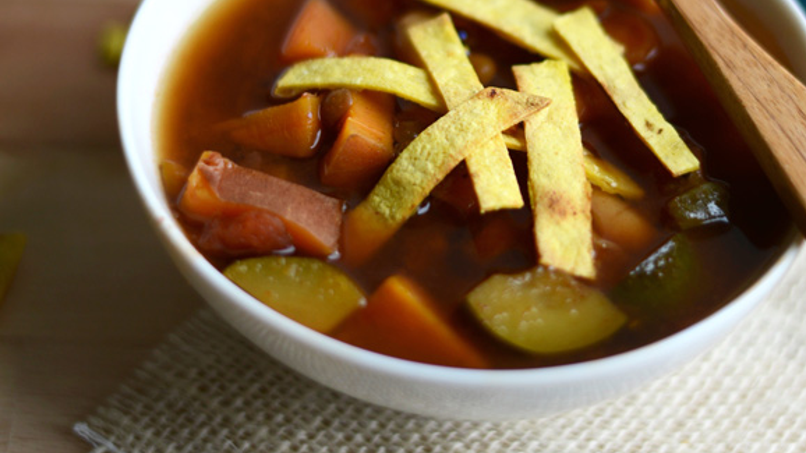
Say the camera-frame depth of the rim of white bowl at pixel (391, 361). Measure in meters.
0.299
